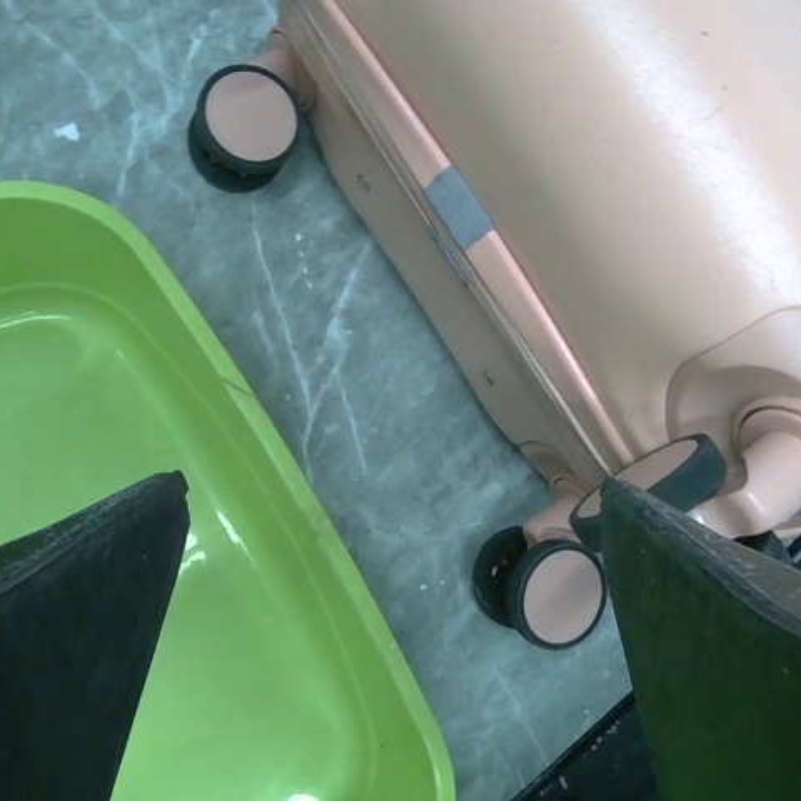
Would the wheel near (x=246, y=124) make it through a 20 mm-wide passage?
no
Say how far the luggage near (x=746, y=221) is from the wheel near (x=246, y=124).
approximately 255 mm
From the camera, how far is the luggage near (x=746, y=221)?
approximately 226 mm
